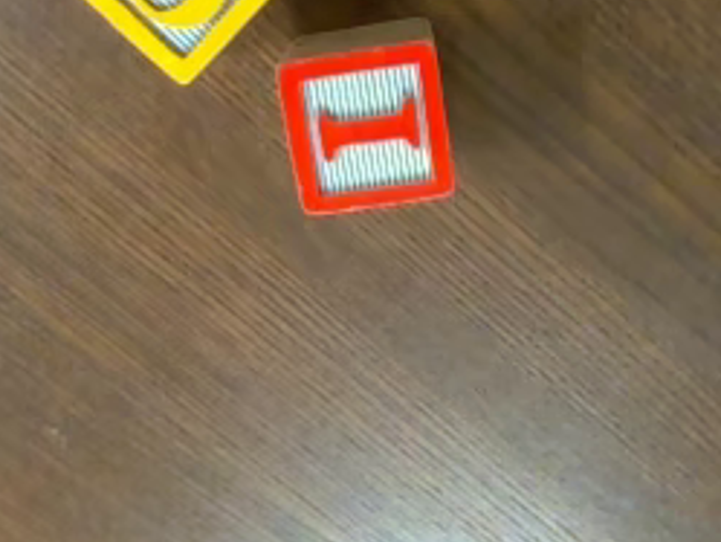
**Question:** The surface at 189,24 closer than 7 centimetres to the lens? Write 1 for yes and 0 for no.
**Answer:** 0

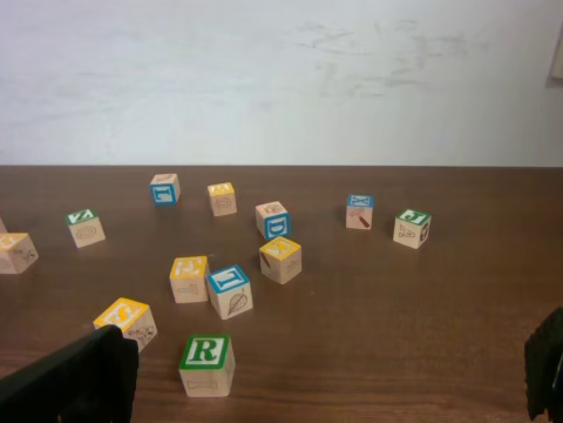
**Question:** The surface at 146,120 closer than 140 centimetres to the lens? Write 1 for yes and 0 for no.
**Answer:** 1

